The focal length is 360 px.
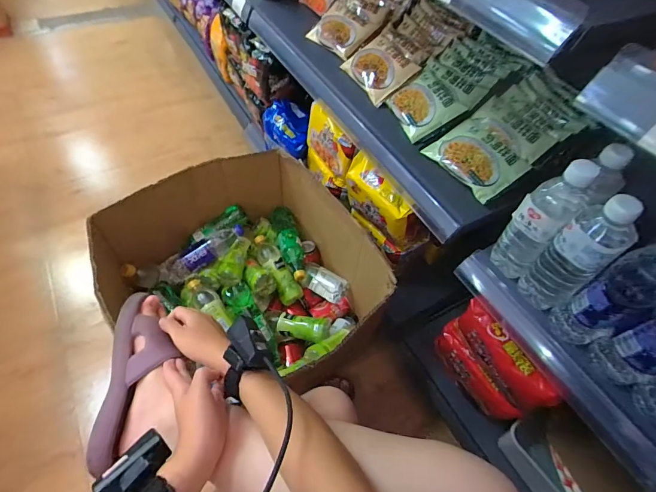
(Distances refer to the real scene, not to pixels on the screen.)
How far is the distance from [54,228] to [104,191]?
198mm

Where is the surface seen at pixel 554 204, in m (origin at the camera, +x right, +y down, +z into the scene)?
(0.296, -0.054, 0.467)

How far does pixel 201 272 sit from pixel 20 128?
1.225m

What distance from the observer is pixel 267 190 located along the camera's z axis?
3.356 feet

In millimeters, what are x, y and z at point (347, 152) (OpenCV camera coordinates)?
(49, -234, 893)

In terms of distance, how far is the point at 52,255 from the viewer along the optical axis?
3.658 feet

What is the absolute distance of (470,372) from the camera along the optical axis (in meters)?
0.743

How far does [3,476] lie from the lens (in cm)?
78.8

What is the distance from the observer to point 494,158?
26.75 inches

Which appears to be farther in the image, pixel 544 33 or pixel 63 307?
pixel 63 307

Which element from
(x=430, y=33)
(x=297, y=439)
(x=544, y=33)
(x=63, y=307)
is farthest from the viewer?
(x=63, y=307)

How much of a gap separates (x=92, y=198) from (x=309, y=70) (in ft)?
2.866

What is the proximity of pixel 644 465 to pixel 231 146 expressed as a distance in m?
1.454

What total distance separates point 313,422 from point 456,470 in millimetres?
146

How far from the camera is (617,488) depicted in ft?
1.801

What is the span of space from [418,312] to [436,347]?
131 mm

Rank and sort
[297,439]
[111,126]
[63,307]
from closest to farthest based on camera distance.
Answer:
[297,439] → [63,307] → [111,126]

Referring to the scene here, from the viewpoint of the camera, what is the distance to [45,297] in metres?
1.045

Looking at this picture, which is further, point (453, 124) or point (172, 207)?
point (172, 207)

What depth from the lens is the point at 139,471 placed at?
0.350 m

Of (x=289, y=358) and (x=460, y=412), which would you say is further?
(x=289, y=358)

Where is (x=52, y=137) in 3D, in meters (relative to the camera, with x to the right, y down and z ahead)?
(-1.143, -0.448, 1.480)

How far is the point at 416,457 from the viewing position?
0.368 meters
